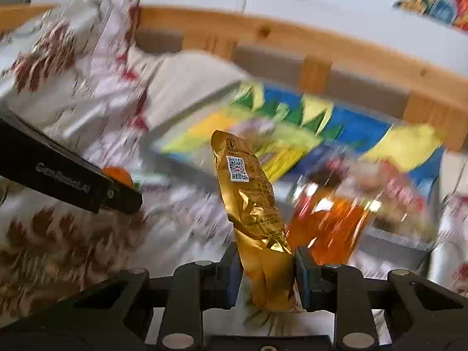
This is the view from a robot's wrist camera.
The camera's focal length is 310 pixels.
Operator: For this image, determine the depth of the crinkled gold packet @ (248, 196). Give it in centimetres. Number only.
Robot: 14.0
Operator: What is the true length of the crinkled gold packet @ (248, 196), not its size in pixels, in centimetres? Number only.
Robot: 9.0
